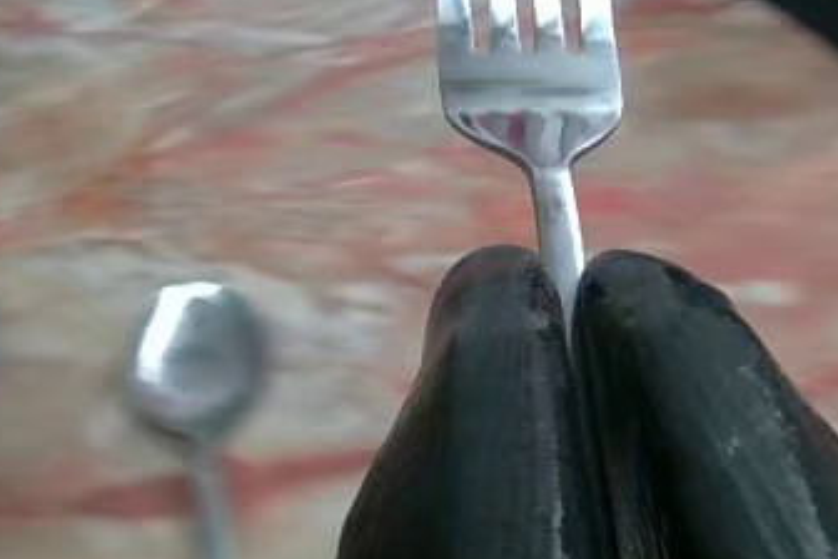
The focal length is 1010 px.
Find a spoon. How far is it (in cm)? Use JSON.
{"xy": [198, 363], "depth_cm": 28.1}
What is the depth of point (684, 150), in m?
0.43
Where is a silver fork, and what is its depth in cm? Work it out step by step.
Location: (537, 103)
Endpoints: (438, 77), (617, 57)
Apparent span = sqrt((617 - 438)^2 + (77 - 57)^2) = 180 px
Real span: about 2.3 cm
Distance = focal length * real span / apparent span = 1010 * 2.3 / 180 = 12.9 cm
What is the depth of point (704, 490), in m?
0.06
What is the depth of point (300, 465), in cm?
26.0
